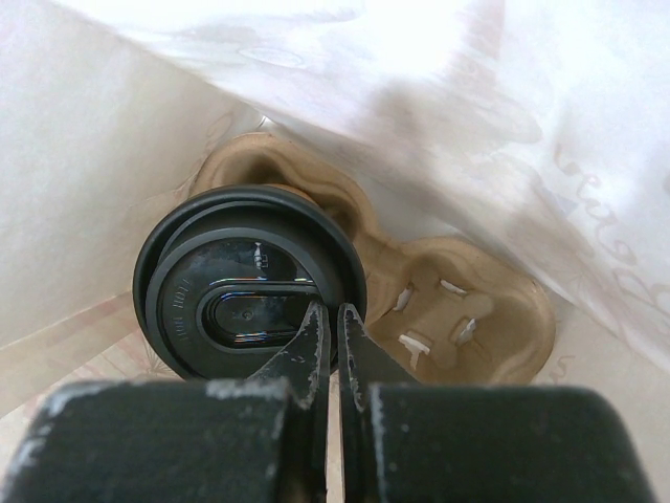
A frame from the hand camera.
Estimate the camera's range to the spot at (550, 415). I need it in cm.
3.3 cm.

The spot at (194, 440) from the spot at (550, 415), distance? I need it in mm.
28 mm.

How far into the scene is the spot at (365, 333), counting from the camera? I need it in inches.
4.3 in.

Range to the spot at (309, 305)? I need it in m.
0.138 m.

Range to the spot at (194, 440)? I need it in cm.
3.1 cm.

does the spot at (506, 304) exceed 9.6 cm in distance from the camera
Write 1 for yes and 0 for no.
1

